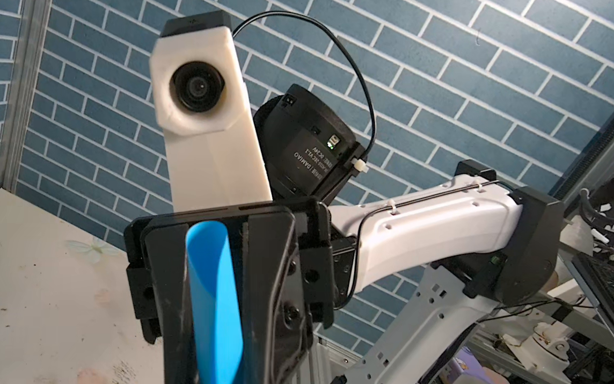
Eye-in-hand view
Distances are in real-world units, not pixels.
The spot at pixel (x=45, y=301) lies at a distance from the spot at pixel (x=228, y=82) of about 21 in.
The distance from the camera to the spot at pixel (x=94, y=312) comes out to 21 in.
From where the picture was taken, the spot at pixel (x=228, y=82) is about 6 in away.
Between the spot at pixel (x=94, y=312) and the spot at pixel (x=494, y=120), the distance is 29 in.
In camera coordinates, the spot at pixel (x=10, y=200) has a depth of 25 in.
